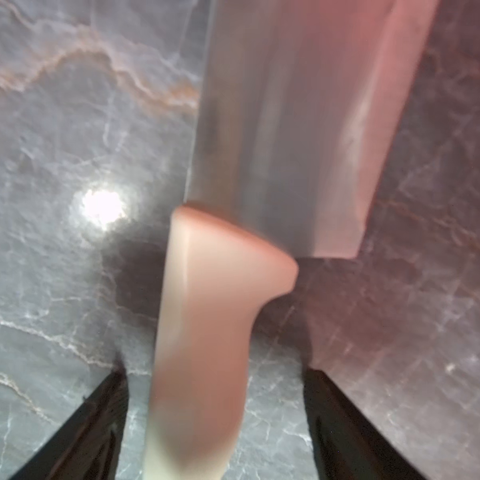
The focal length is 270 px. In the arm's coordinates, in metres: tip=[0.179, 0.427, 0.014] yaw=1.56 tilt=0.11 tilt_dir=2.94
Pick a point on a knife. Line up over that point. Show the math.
Knife: pixel (274, 55)
Where the gripper would land: (214, 383)
Offset right in the picture ≈ 0.012 m
Offset up in the picture ≈ 0.095 m
Picture right, in the arm's axes = (cos(yaw), sin(yaw)) = (cos(1.56), sin(1.56)) = (0.011, 1.000)
Picture up, in the arm's axes = (-sin(yaw), cos(yaw)) = (-1.000, 0.011)
Move = offset right · picture right + offset up · picture up = 0.012 · (0.011, 1.000) + 0.095 · (-1.000, 0.011) = (-0.095, 0.013) m
New position = tip + move = (0.179, 0.427) + (-0.095, 0.013) = (0.084, 0.440) m
Length of the move = √((-0.095)² + 0.013²) = 0.096 m
Lined up already (within 0.02 m)? 0.096 ≥ 0.02, so no
